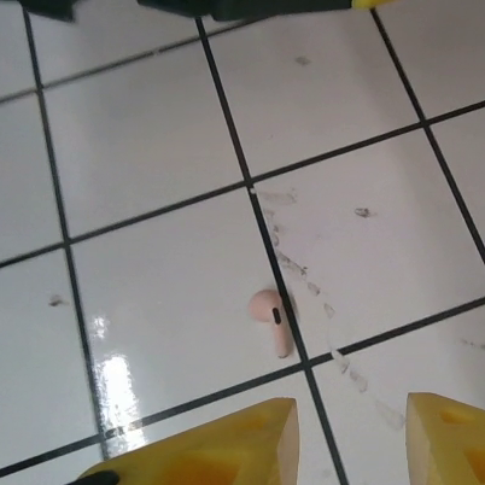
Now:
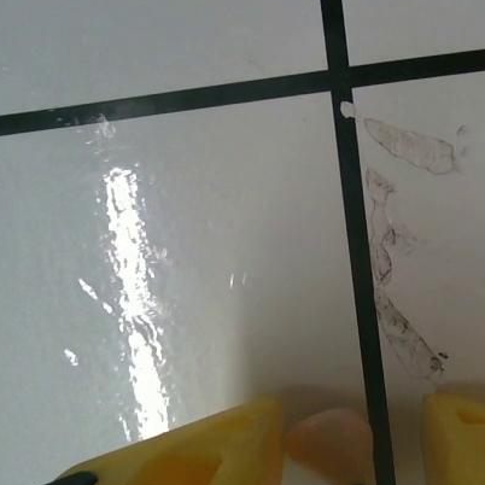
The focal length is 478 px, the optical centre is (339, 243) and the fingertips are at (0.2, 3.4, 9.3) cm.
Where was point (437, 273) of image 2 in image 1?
[295, 238]
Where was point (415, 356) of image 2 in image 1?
[294, 271]
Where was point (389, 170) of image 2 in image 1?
[271, 207]
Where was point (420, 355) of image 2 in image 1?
[296, 270]
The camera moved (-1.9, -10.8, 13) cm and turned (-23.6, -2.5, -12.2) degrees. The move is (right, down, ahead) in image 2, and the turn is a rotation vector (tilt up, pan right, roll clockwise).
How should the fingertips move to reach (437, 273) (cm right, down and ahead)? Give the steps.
Match in image 1: (295, 238)
Lens distortion: small
Corrected for the turn = (295, 238) rotated by (23.6, 2.5, 12.2) degrees = (338, 22)
Shift in y = 22 - 273 = -251 px
Pixels from centre = 22 - 243 = -221 px
Depth = (focal length × move down - pixels from centre × move ahead) / shift = (478 × (-10.8) - (-221) × 13) / (-251) = (-5162.4 - (-2873)) / (-251) = -2289.4 / (-251) = 9.1 cm
Right of the camera = (x - centre x) × depth / focal length = (437 - 339) × 9.1 / 478 = 1.9 cm
Down from the camera = (y - centre y) × depth / focal length = (273 - 243) × 9.1 / 478 = 0.6 cm
Offset = (right, down, depth) - fingertips = (1.9, 0.6, 9.1) - (0.2, 3.4, 9.3) = (1.7, -2.8, -0.2) cm
Between the fingers? no
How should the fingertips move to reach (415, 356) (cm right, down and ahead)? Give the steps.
Match in image 1: (294, 271)
Lens distortion: small
Corrected for the turn = (294, 271) rotated by (23.6, 2.5, 12.2) degrees = (330, 60)
Shift in y = 60 - 356 = -296 px
Pixels from centre = 60 - 243 = -183 px
Depth = (focal length × move down - pixels from centre × move ahead) / shift = (478 × (-10.8) - (-183) × 13) / (-296) = (-5162.4 - (-2379)) / (-296) = -2783.4 / (-296) = 9.4 cm
Right of the camera = (x - centre x) × depth / focal length = (415 - 339) × 9.4 / 478 = 1.5 cm
Down from the camera = (y - centre y) × depth / focal length = (356 - 243) × 9.4 / 478 = 2.2 cm
Offset = (right, down, depth) - fingertips = (1.5, 2.2, 9.4) - (0.2, 3.4, 9.3) = (1.3, -1.2, 0.1) cm
Between the fingers? maybe
